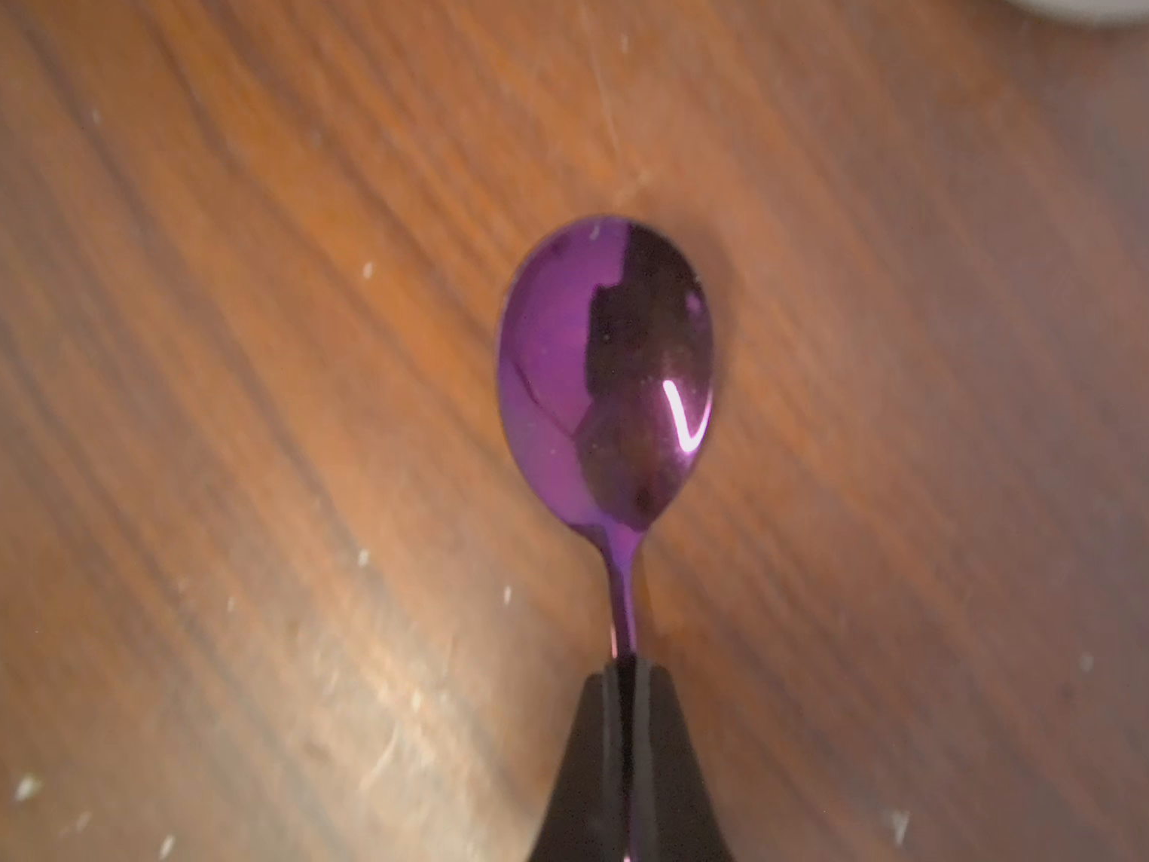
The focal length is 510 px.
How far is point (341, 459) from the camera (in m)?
0.103
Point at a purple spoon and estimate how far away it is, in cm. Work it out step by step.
Location: (605, 336)
Opposite edges: (506, 434), (703, 437)
Span in the image = sqrt((703 - 506)^2 + (437 - 434)^2) = 197 px
Physical span: about 3.8 cm
Depth = focal length * physical span / span in the image = 510 * 3.8 / 197 = 9.8 cm
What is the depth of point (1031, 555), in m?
0.100
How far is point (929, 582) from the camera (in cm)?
10.0
